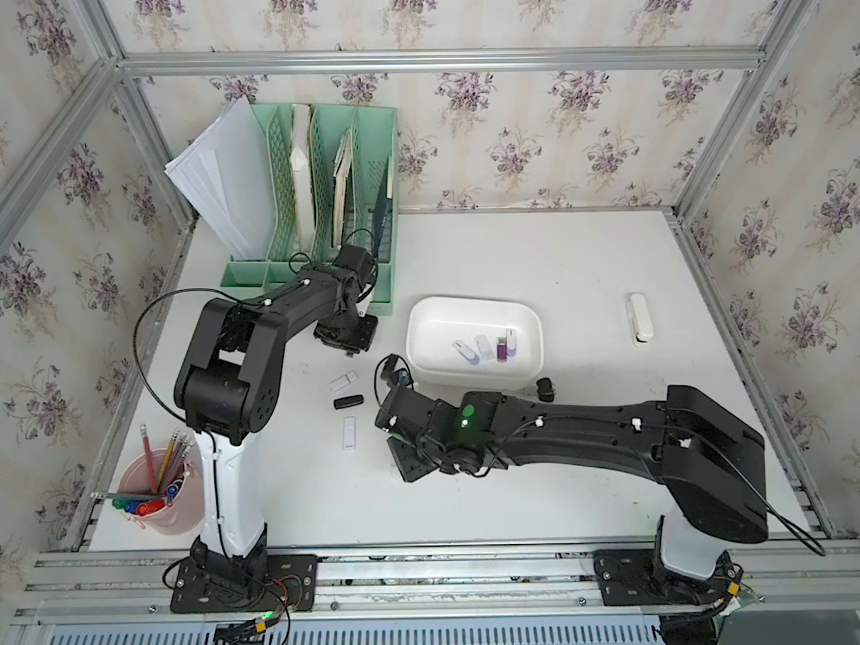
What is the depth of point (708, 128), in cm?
110.2
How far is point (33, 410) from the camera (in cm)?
77.8
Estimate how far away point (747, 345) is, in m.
1.059
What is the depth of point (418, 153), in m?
1.167
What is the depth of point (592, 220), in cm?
124.5
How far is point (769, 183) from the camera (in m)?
1.000
